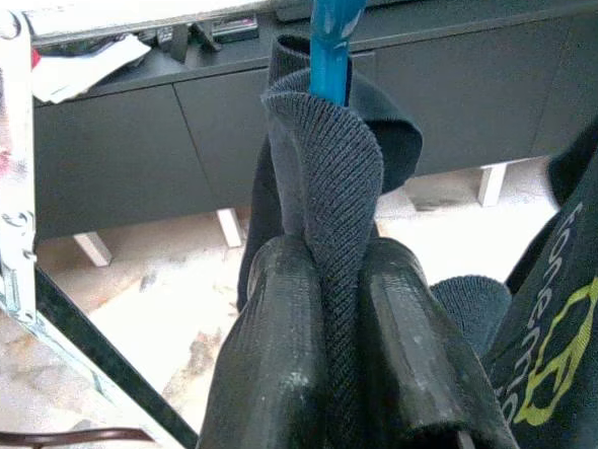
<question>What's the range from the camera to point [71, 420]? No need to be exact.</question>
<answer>85 centimeters</answer>
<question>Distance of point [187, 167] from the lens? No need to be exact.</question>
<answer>88 centimeters</answer>
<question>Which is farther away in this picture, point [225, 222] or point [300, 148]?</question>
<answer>point [225, 222]</answer>
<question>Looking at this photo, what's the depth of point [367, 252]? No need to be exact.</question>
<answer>8 centimeters</answer>
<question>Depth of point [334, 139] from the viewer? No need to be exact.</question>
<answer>7 centimeters</answer>
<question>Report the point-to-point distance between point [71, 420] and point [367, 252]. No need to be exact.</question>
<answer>100 centimeters</answer>
